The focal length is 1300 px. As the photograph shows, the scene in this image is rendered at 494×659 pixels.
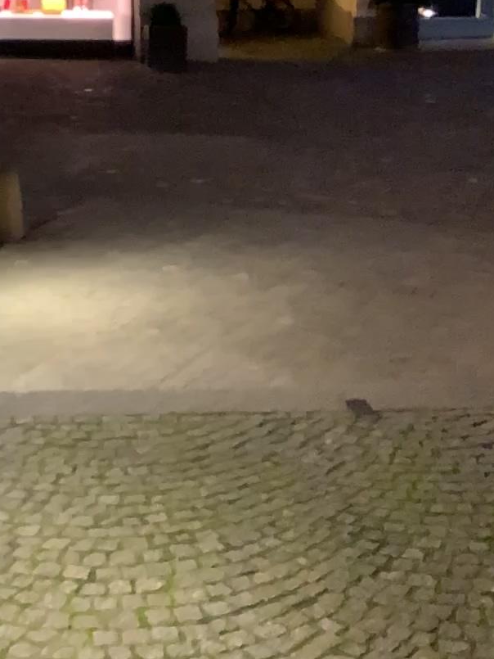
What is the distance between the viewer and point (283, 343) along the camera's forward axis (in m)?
4.59

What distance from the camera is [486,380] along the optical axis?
14.1 ft

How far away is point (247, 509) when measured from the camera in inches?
129

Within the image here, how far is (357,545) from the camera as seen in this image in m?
3.08

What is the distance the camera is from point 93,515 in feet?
10.5

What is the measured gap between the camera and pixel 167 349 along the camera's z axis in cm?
448
